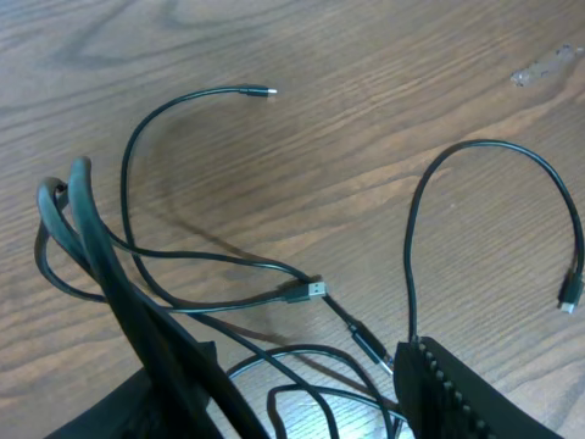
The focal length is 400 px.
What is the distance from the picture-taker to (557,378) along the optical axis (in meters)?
0.291

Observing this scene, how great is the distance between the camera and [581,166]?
33.2cm

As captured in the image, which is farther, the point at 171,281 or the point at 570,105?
the point at 570,105

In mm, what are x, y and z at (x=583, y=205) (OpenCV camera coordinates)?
(247, -12, 324)

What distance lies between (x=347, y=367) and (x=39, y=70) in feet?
1.184

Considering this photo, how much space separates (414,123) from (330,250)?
5.31 inches

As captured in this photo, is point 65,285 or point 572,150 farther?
point 572,150

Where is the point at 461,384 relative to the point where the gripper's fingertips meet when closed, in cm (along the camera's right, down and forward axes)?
(2.8, -0.4, -2.5)

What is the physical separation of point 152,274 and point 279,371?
12.1 centimetres

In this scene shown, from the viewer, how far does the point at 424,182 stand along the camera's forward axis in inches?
12.87

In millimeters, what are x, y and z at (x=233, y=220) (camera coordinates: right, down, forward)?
(-47, 1, 320)

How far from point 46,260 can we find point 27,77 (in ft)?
0.540

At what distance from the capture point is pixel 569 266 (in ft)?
1.022

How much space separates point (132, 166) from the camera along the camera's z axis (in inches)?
13.02

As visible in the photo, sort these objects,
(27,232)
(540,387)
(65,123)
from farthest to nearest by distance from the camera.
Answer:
(65,123)
(27,232)
(540,387)

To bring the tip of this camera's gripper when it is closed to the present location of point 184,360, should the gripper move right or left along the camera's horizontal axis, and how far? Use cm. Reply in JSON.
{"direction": "left", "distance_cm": 2.6}

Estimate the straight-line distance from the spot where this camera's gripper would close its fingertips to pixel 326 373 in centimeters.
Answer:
21.4

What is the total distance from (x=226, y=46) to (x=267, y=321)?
243mm

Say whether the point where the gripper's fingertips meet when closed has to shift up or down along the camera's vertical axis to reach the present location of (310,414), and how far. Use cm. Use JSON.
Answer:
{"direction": "down", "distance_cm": 10.7}

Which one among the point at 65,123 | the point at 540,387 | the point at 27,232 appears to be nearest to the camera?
the point at 540,387

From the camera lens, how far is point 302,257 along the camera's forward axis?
12.31 inches

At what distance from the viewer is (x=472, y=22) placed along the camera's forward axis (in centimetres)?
36.7

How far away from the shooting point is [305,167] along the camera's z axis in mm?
331

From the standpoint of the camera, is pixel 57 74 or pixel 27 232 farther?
pixel 57 74

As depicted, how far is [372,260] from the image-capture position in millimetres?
312

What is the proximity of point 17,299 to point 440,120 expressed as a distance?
370 mm

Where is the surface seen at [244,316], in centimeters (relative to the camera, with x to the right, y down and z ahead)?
(-3.6, 7.4, 30.2)
